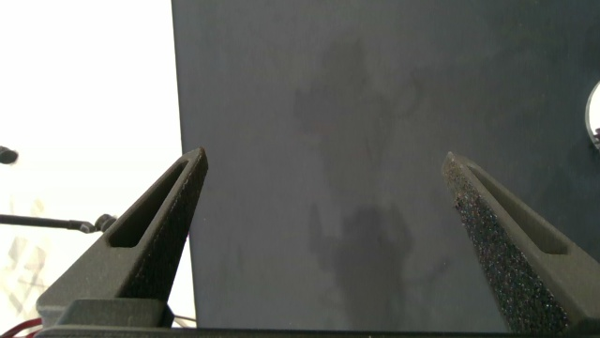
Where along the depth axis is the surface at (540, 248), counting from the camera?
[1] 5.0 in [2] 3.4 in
2
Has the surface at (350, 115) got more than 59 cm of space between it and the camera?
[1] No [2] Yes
1
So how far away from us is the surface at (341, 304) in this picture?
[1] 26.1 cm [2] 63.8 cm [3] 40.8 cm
3
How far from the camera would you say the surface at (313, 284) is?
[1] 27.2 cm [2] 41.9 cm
2
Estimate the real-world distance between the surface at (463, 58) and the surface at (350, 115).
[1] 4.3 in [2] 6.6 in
2
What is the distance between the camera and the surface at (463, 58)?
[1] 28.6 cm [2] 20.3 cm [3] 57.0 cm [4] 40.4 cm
4
